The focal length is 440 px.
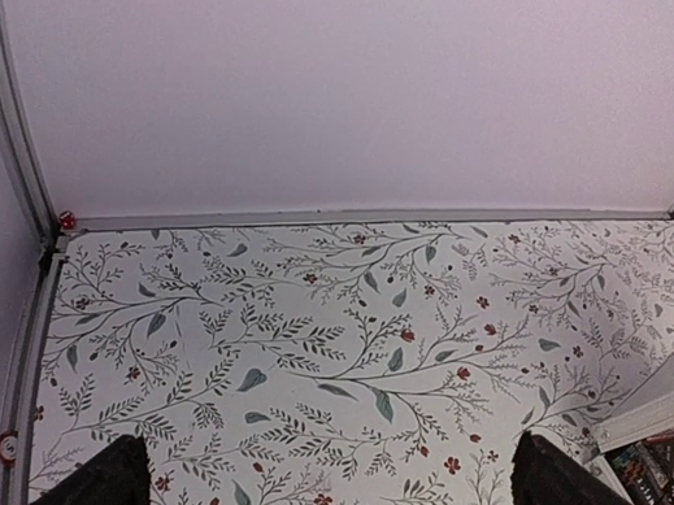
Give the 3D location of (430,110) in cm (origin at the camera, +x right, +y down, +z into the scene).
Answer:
(11.4, -17.2, 51.4)

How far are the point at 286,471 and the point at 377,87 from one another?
16.11 inches

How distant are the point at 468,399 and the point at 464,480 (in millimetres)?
90

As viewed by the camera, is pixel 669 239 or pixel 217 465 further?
pixel 669 239

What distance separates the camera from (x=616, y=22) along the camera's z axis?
44.4cm

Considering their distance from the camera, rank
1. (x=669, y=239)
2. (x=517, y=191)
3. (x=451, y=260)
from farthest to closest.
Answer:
(x=669, y=239) > (x=517, y=191) > (x=451, y=260)

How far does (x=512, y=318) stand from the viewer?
51.4 centimetres

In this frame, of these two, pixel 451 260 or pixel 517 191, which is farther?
pixel 517 191

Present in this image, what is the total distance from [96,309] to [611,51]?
714 millimetres

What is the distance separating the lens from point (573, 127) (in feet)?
1.882

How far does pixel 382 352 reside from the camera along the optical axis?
45.6 centimetres

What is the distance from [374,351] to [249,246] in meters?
0.194

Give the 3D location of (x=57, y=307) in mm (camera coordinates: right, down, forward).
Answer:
(-305, 61, 416)

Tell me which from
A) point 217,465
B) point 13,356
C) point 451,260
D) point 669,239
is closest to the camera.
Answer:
point 217,465

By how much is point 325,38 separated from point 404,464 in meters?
0.426

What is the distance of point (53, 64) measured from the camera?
366 millimetres

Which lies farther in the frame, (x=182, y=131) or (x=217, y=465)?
(x=182, y=131)

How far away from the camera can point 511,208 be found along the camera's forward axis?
677mm

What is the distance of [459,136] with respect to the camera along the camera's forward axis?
1.816 ft

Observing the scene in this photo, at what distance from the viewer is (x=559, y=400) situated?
1.456 feet

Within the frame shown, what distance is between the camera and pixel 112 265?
467 mm

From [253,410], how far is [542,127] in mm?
520

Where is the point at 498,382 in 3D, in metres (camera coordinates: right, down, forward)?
(0.177, 0.143, 0.451)
